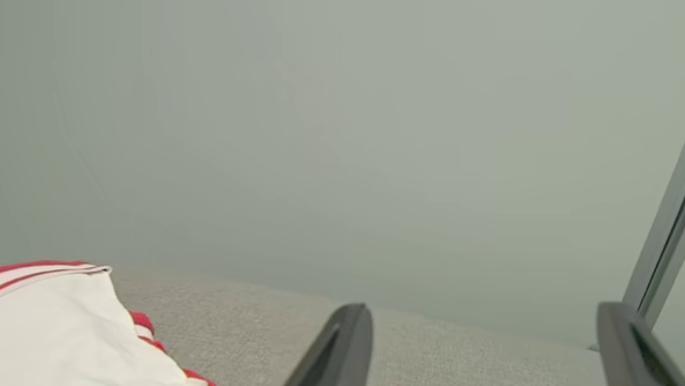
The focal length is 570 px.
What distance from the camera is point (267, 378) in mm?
363

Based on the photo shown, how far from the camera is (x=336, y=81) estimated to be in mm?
705

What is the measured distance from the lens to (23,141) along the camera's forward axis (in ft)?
2.600

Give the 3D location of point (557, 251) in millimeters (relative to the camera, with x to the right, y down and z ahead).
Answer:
(280, 78, 716)

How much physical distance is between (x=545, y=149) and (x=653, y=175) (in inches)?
5.77

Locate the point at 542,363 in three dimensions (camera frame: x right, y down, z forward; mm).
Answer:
(156, 137, 426)

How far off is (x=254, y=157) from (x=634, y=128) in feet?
1.543

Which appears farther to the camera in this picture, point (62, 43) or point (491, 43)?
point (62, 43)

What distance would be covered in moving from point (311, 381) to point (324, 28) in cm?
63.8

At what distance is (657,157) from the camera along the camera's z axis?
2.163ft

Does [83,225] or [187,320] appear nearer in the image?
[187,320]

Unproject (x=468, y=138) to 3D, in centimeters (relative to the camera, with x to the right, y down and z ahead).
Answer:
(15.2, -6.7, 69.6)

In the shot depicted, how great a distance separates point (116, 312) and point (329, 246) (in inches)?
16.83

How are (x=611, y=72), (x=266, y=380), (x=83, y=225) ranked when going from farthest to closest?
(x=83, y=225)
(x=611, y=72)
(x=266, y=380)

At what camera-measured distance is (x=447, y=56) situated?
674 millimetres

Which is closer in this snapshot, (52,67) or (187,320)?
(187,320)

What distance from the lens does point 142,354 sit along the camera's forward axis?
325mm

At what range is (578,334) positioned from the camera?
0.743 metres

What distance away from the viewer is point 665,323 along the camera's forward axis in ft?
2.386

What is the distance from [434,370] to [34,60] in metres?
0.609

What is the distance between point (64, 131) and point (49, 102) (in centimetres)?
3.5

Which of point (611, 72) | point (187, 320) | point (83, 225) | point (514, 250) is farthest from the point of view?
point (83, 225)

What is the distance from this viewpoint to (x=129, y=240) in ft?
2.656
